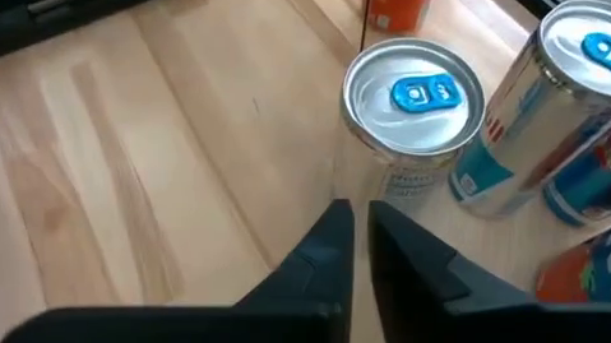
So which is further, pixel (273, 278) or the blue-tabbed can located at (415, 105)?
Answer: the blue-tabbed can located at (415, 105)
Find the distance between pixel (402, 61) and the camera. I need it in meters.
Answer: 0.180 meters
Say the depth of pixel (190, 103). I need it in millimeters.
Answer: 363 millimeters
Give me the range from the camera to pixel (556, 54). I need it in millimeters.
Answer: 155 millimeters
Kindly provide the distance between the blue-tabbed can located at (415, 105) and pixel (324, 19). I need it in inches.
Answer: 10.4 inches
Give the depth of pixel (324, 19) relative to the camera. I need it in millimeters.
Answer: 403 millimeters
